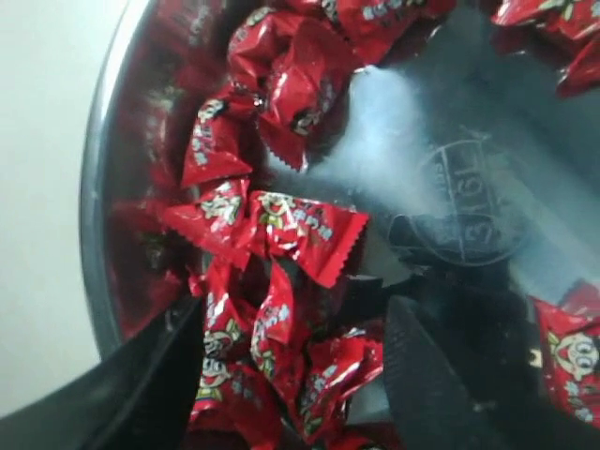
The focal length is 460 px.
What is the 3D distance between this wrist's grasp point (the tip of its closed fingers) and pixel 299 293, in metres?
0.022

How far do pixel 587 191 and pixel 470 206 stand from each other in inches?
1.23

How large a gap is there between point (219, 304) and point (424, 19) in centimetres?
11.2

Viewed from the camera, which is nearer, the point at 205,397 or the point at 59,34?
the point at 205,397

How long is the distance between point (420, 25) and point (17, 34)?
18.3 cm

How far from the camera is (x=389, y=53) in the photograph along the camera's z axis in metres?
0.153

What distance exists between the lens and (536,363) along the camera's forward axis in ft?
0.430

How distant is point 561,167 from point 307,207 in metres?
0.075

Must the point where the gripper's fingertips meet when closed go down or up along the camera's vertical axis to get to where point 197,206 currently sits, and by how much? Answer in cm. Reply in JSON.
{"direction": "up", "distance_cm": 3.2}

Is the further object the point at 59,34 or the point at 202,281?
the point at 59,34

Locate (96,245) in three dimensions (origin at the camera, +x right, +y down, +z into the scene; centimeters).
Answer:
(-6.4, 1.2, 14.8)

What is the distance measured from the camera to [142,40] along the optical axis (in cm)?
14.9

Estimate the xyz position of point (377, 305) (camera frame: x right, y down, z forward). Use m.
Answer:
(0.025, 0.032, 0.149)

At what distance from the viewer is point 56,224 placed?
0.661ft

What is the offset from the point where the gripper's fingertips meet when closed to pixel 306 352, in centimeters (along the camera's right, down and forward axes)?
(0.3, 1.3, 2.2)

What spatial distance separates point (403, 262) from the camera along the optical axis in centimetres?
14.7

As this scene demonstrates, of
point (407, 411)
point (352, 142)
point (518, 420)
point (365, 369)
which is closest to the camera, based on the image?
point (518, 420)

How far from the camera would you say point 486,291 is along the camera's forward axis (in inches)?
5.46

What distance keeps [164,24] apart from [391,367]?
126mm

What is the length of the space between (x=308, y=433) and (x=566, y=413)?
83 millimetres

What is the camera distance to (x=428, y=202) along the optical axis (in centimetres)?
14.6

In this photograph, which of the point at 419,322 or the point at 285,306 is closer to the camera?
the point at 419,322

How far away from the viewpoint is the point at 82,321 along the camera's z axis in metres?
0.194

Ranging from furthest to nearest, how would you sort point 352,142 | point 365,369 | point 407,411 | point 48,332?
1. point 48,332
2. point 352,142
3. point 365,369
4. point 407,411

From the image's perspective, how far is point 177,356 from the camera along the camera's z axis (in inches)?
3.71

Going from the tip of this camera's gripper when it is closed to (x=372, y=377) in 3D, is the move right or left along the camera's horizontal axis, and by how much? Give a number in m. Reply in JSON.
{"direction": "right", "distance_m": 0.022}

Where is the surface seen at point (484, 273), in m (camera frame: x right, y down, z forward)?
(0.055, 0.020, 0.139)
